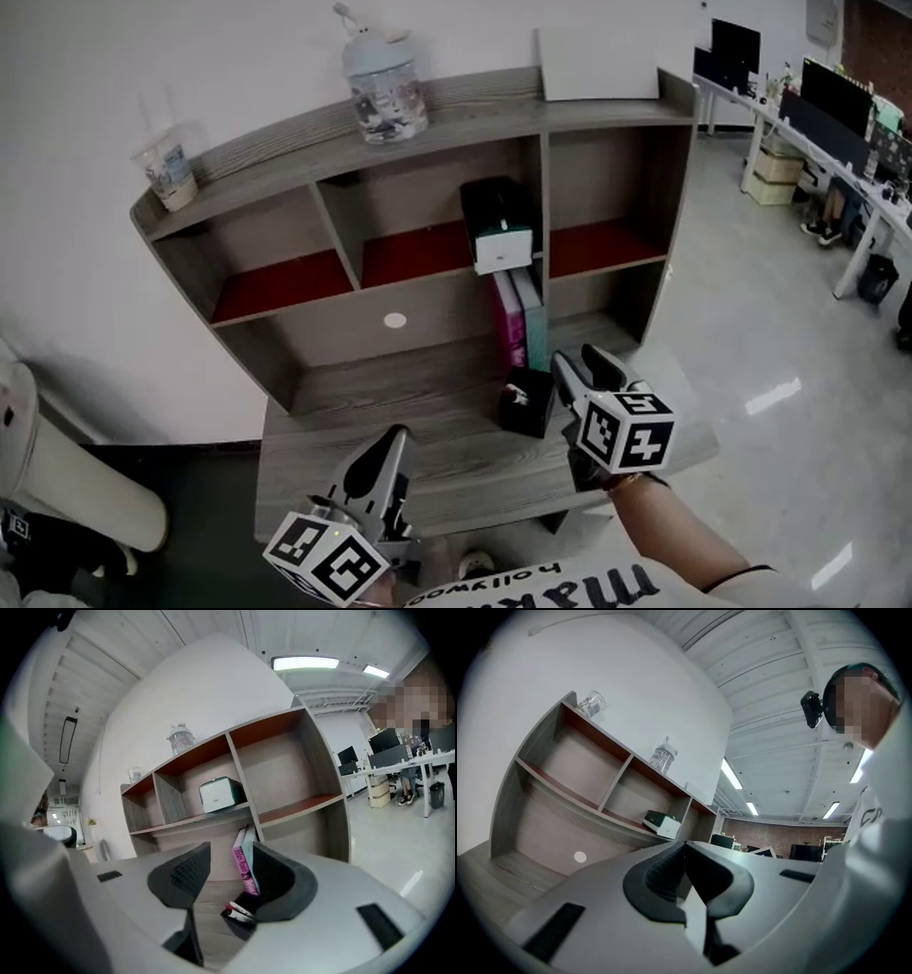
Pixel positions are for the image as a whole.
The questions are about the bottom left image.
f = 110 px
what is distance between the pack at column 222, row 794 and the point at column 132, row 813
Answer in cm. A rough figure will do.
56 cm
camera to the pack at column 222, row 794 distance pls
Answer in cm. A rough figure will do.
26 cm
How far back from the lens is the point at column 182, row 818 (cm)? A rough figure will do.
44 cm
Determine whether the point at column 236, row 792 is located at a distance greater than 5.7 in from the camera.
yes
